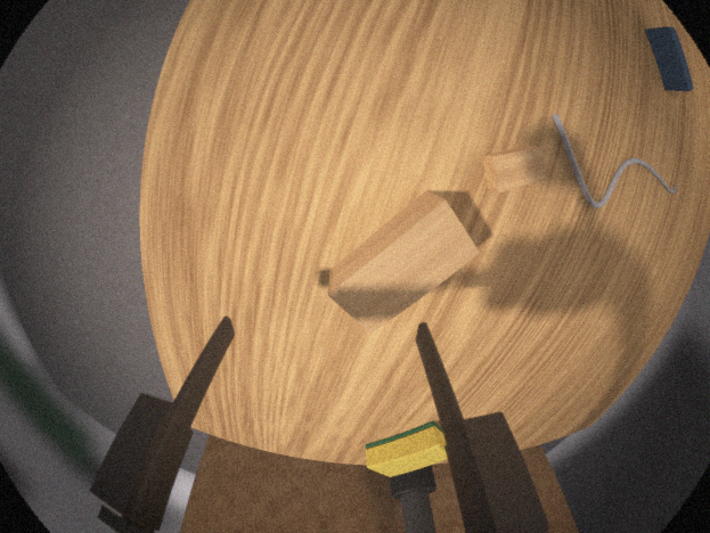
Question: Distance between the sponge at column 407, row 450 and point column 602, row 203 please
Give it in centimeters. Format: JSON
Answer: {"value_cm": 29.5}

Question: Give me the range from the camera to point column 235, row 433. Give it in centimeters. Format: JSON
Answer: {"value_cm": 24.0}

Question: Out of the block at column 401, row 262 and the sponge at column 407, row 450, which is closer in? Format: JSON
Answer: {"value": "block"}

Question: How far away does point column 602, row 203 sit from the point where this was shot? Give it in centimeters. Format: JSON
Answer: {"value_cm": 12.6}

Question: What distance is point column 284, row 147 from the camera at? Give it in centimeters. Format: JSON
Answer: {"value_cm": 11.8}

